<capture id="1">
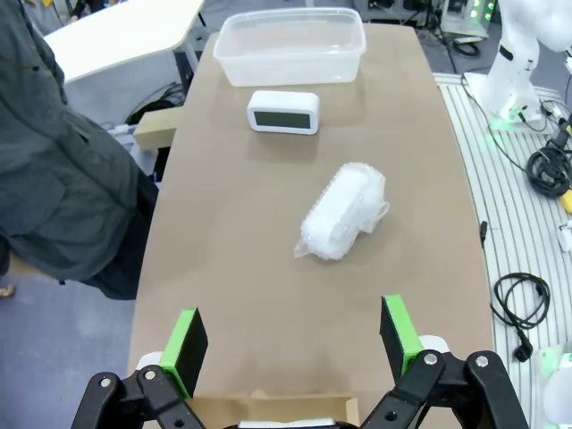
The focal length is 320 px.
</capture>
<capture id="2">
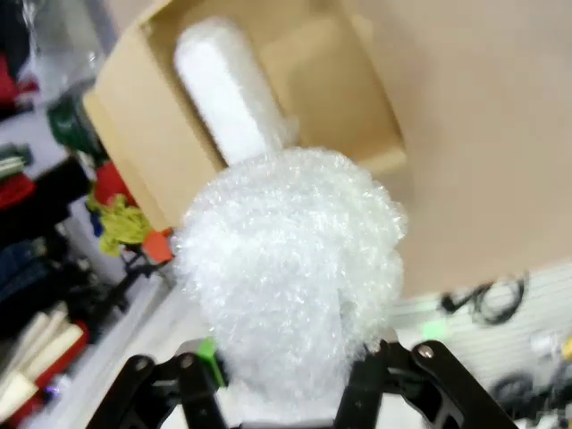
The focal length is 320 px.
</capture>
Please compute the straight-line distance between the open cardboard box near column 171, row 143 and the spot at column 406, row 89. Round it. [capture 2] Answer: 27 centimeters
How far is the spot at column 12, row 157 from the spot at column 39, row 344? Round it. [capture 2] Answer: 67 centimeters
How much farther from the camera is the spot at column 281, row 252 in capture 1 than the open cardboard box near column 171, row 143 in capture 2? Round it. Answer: 19 centimeters
